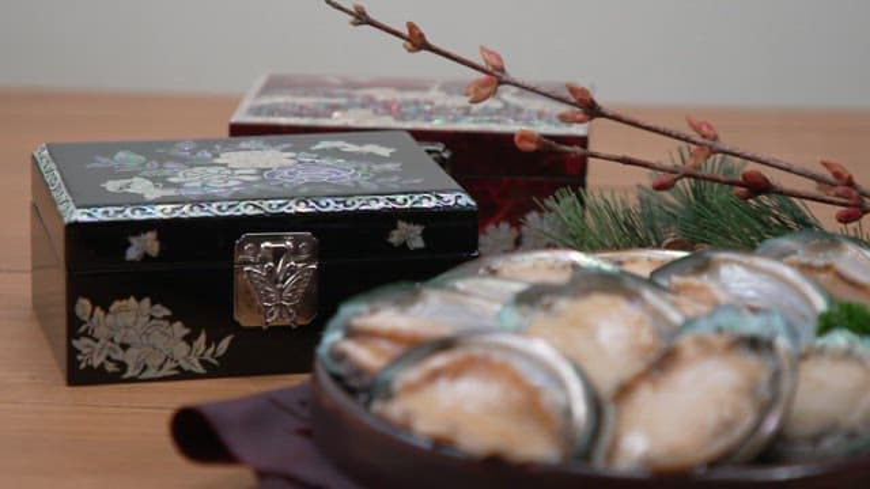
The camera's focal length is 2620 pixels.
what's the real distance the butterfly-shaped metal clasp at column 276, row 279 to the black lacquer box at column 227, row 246 approximately 0.03 m
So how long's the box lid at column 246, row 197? approximately 0.20 m
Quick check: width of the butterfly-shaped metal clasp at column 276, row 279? approximately 0.04 m
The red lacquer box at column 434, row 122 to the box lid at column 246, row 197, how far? approximately 0.28 m
